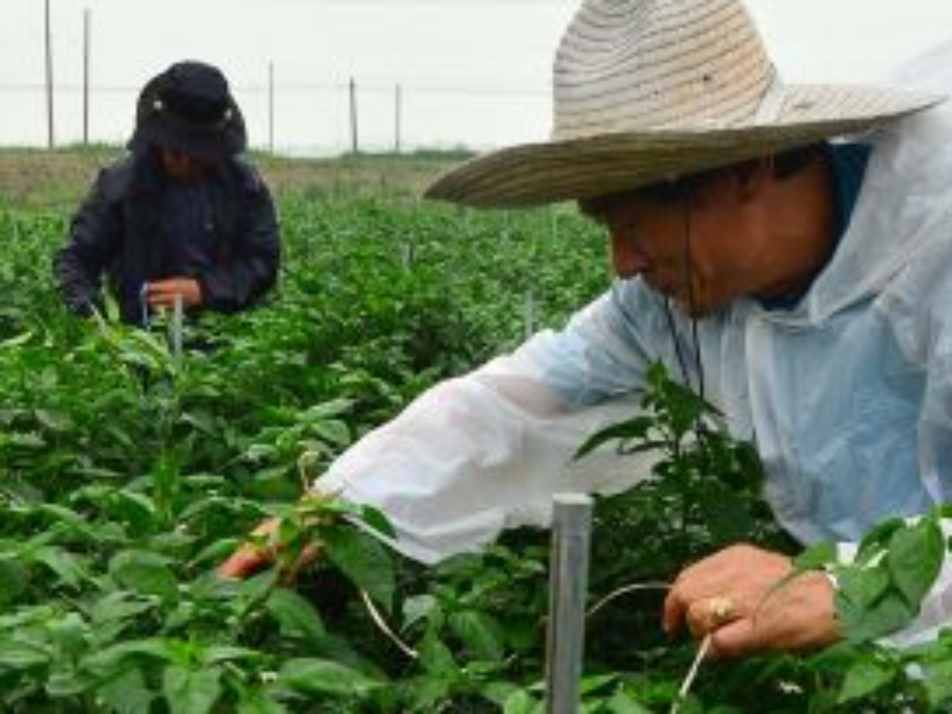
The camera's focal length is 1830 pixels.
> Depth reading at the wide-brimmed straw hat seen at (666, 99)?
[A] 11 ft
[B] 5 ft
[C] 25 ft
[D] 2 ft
B
